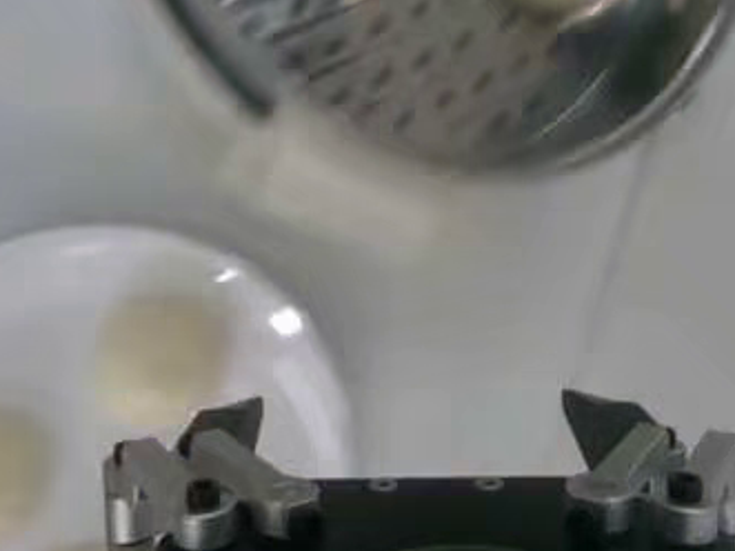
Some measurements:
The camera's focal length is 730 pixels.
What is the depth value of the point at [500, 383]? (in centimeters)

57 centimeters.

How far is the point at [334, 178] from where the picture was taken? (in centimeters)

50 centimeters.

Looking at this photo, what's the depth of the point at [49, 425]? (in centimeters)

45 centimeters.

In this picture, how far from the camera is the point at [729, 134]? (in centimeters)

61 centimeters.

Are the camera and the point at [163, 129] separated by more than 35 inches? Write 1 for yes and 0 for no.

0

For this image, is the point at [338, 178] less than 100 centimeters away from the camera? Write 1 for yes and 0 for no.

1

